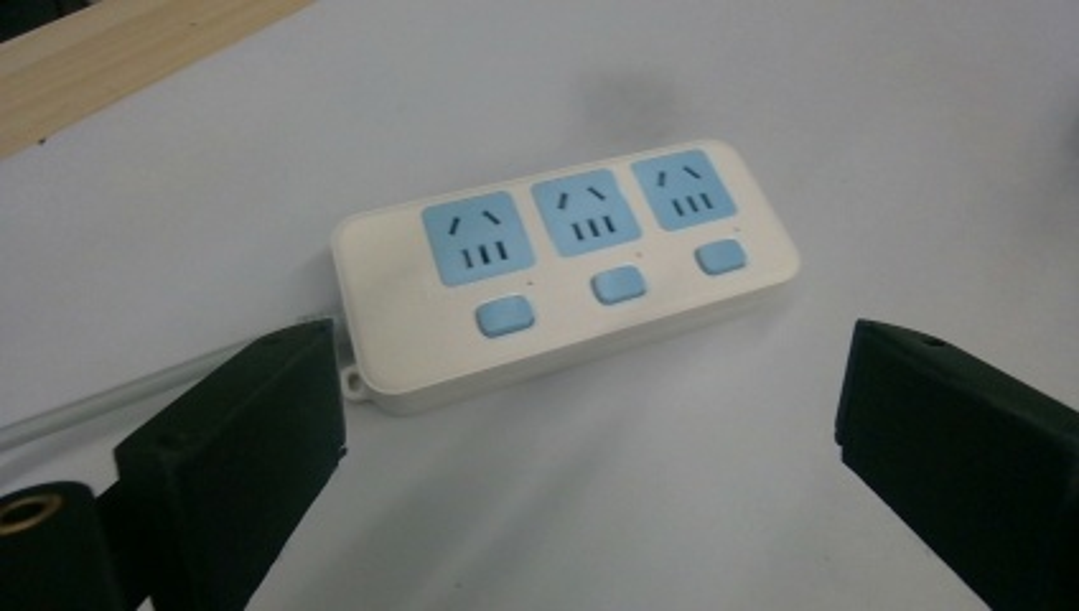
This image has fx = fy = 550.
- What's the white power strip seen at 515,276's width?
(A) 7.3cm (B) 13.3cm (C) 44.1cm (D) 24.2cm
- A
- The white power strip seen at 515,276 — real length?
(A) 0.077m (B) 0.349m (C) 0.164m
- C
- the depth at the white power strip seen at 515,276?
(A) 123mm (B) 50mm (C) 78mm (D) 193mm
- D
